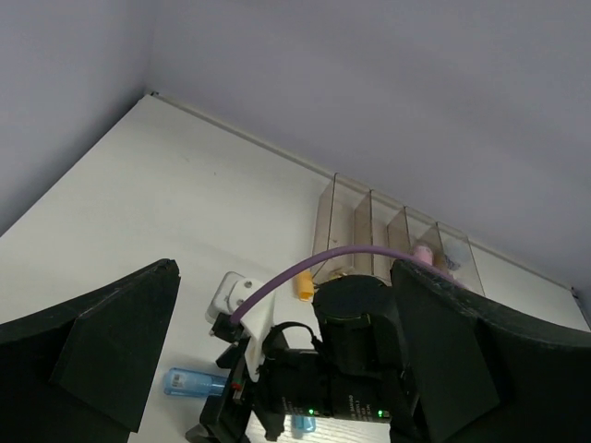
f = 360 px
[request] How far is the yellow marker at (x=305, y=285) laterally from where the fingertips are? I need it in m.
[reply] 0.017m to the right
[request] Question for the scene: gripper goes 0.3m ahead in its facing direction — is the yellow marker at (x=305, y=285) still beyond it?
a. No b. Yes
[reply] a
